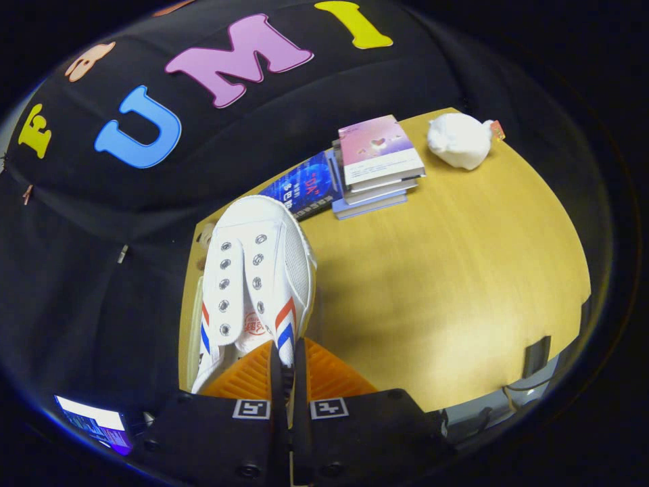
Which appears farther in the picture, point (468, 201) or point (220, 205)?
point (220, 205)

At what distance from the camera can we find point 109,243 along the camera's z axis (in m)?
0.761

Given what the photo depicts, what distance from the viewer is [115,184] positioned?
1.963 ft

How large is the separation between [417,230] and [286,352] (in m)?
0.376

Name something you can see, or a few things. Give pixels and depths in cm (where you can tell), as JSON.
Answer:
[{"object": "lit screen", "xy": [96, 421]}, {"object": "crumpled white bag", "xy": [460, 138]}, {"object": "yellow wooden table", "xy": [446, 284], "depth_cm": 33.4}, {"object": "blue book", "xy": [305, 184], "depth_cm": 53.9}, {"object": "white canvas shoe", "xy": [256, 270], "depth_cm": 13.7}]

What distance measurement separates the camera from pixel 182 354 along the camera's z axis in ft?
1.830

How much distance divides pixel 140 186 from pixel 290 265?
95.0 centimetres

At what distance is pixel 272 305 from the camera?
126mm

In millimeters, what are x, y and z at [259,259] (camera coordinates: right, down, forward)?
(-43, 12, 141)

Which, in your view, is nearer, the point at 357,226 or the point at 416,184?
the point at 416,184

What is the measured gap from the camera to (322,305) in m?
0.430

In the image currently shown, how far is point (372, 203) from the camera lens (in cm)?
46.2

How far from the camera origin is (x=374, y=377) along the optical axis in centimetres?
30.4

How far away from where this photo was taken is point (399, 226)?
17.17 inches

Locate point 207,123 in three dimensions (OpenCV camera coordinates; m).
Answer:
(-0.357, -0.460, 0.549)

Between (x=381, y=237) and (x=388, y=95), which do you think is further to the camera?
(x=388, y=95)

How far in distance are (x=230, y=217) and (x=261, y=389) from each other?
14.3 centimetres

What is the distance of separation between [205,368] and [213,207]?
3.097 feet
